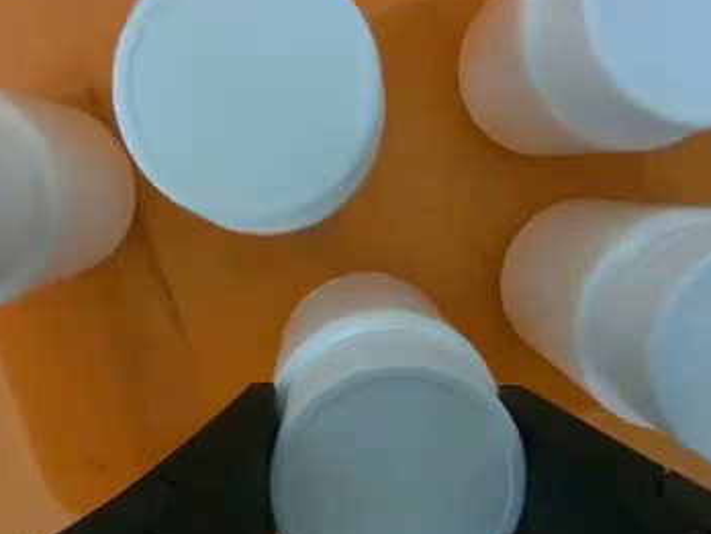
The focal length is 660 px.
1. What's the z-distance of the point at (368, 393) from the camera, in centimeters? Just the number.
8.6
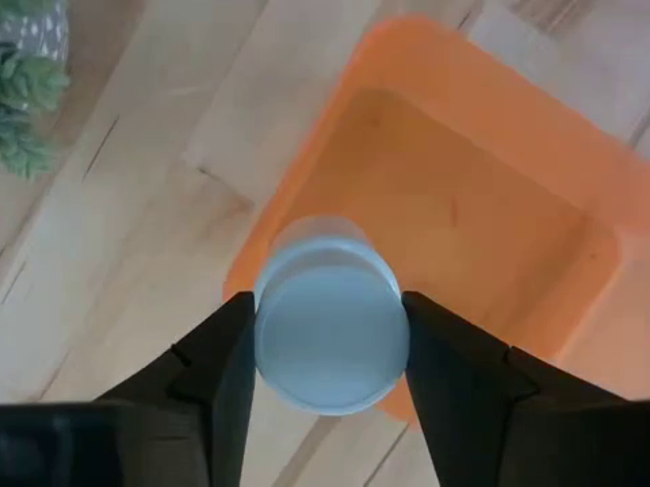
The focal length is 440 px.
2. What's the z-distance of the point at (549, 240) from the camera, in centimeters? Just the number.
23.3
